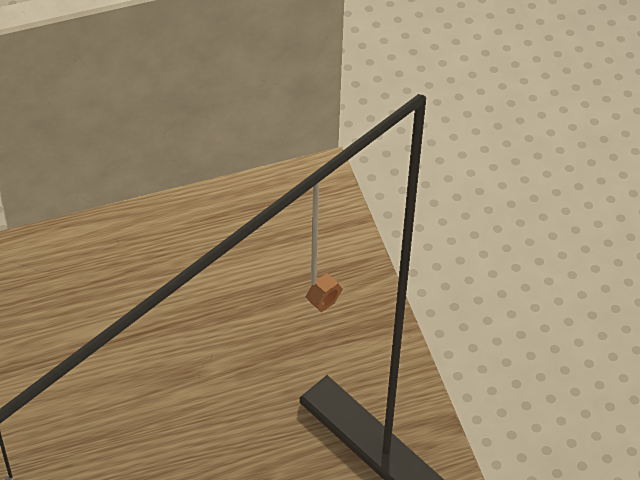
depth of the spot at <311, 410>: 134 centimetres
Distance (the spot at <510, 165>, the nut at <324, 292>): 158 centimetres
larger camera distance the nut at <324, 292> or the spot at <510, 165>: the spot at <510, 165>
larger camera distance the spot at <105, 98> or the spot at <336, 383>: the spot at <105, 98>
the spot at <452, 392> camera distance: 234 centimetres
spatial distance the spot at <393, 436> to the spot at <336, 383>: 6 centimetres
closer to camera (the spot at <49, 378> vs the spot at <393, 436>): the spot at <49, 378>
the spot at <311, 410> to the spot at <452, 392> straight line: 102 centimetres
